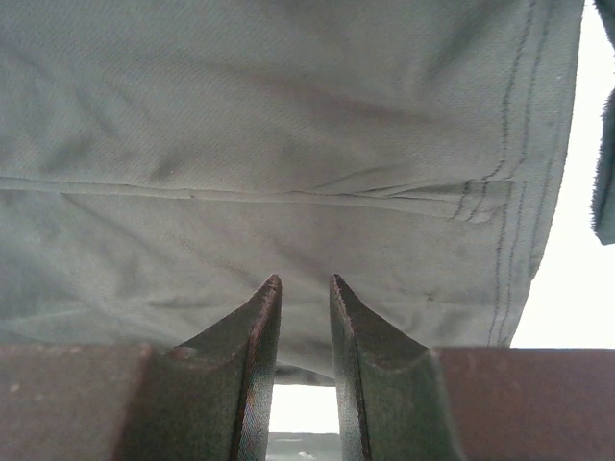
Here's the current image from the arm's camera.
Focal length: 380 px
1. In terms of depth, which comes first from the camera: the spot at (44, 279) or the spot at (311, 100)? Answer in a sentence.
Of the spot at (44, 279) and the spot at (311, 100), the camera is closer to the spot at (311, 100).
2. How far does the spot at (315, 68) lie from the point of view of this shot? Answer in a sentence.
Along the camera's viewing axis, the spot at (315, 68) is 0.153 meters out.
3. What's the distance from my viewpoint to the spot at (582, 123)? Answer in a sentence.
The spot at (582, 123) is at a depth of 0.152 meters.
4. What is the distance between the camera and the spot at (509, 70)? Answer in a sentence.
The distance from the camera to the spot at (509, 70) is 0.144 meters.
